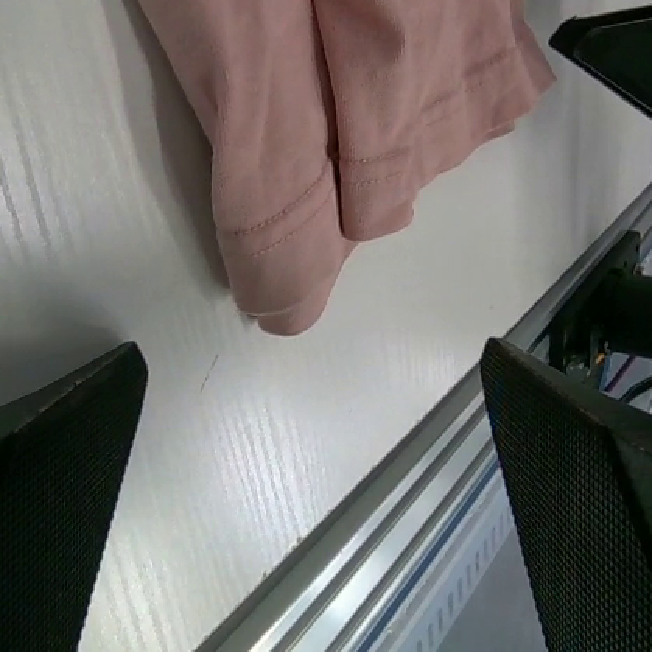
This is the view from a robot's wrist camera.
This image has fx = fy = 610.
I need to center on the pink cloth at pixel 350,45. Shift left or right?
Answer:
right
how much further forward from the jaw tips to the pink cloth at pixel 350,45
Answer:
79 mm
